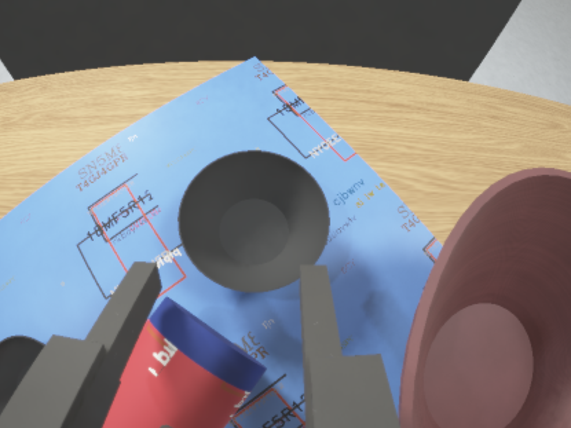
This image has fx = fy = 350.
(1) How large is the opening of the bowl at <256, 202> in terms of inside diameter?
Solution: Around 9 centimetres.
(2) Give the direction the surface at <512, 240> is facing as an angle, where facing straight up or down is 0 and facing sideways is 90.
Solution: Around 60 degrees.
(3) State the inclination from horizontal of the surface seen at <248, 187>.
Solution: Around 47 degrees.
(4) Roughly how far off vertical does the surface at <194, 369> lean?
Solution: Around 80 degrees.
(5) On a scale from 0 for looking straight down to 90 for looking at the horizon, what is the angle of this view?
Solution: Around 22 degrees.
